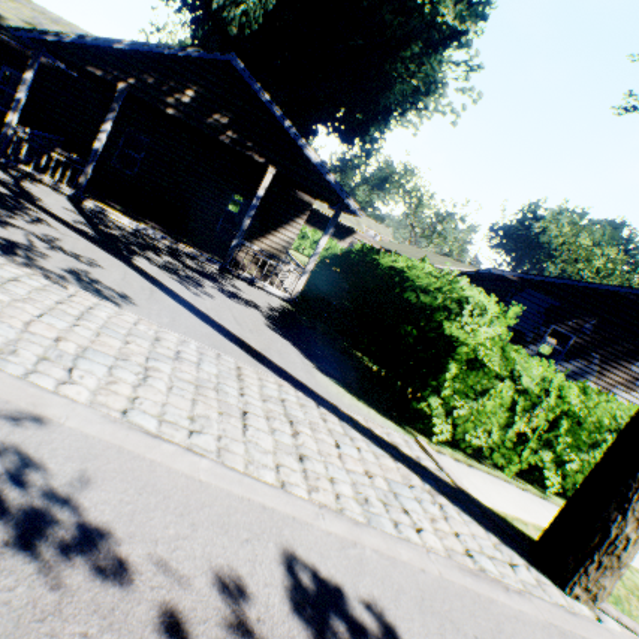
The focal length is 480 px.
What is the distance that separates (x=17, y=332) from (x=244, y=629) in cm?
375

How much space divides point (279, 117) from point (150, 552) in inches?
502

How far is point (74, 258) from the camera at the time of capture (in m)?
8.46

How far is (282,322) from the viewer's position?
1257cm

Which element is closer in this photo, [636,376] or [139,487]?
[139,487]

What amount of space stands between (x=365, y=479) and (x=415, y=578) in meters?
1.52

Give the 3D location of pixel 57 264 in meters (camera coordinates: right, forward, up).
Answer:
(-4.54, 7.70, 0.96)

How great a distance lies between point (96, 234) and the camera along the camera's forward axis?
36.2 ft

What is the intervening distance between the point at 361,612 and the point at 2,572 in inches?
107

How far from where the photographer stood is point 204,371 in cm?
672

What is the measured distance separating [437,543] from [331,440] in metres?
1.77

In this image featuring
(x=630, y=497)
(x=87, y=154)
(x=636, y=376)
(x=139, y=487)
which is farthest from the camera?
(x=636, y=376)

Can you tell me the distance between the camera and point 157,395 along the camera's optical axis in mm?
5319

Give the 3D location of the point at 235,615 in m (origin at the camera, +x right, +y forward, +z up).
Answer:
(-0.59, 3.32, -1.99)

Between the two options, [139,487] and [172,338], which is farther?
[172,338]

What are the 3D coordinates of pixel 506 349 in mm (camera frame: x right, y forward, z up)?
(3330, 9346, -510)

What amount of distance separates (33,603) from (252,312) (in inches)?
375

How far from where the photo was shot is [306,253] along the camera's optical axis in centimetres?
4183

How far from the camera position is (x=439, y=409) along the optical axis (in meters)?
9.14

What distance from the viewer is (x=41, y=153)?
1584 cm

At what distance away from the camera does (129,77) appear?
12.9 metres

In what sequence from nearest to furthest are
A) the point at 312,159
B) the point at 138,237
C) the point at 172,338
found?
the point at 172,338, the point at 138,237, the point at 312,159

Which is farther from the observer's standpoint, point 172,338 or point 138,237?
point 138,237
